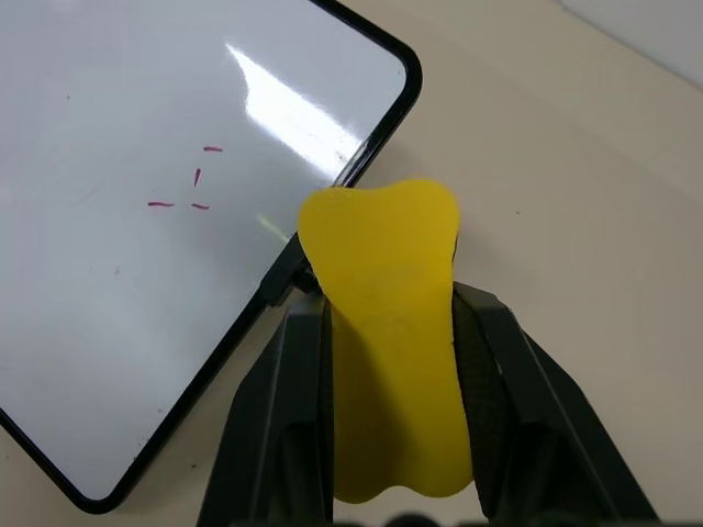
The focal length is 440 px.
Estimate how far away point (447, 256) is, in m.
0.09
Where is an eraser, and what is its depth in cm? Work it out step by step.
Pixel: (387, 320)
Edge pixels: (376, 189), (395, 485)
Span in the image = √((395 - 376)² + (485 - 189)²) = 297 px
Real span ≈ 6.3 cm
Depth = focal length × real span / span in the image = 440 × 6.3 / 297 = 9.3 cm
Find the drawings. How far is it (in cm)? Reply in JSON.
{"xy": [198, 175], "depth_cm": 15.9}
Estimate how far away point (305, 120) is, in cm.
15.1
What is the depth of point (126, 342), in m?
0.16
